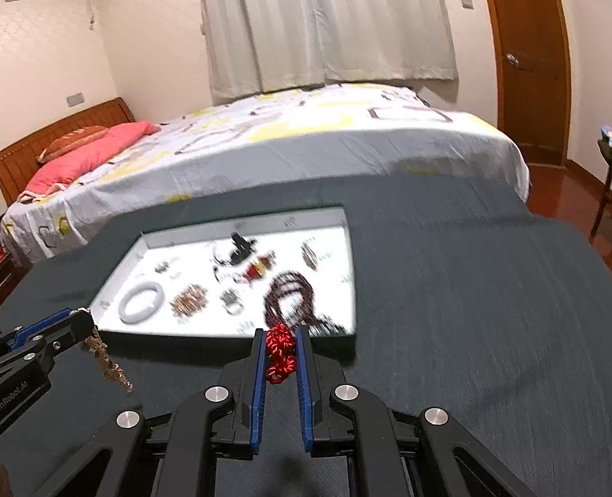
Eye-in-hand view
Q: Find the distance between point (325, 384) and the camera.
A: 8 cm
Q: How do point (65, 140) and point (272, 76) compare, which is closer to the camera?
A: point (65, 140)
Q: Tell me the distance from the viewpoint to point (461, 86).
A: 159 cm
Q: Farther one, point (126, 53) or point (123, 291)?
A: point (126, 53)
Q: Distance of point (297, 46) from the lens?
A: 154 cm
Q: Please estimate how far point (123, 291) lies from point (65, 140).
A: 141 cm
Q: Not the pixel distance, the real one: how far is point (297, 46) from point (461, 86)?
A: 115 cm
